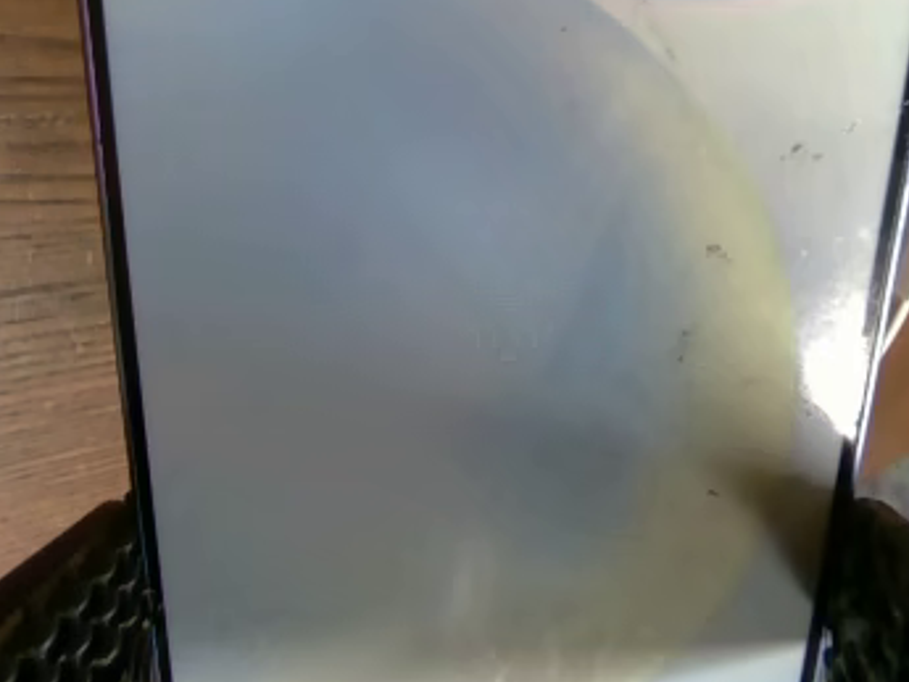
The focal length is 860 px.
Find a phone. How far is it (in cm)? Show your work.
Location: (515, 11)
Endpoints: (109, 247), (894, 247)
Size in pixels = 894 − 109 = 785 px
Actual size ≈ 7.4 cm
Distance from the camera = focal length × actual size / size in pixels = 860 × 7.4 / 785 = 8.1 cm
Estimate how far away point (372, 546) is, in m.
0.09
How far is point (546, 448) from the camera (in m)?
0.09
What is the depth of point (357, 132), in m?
0.08
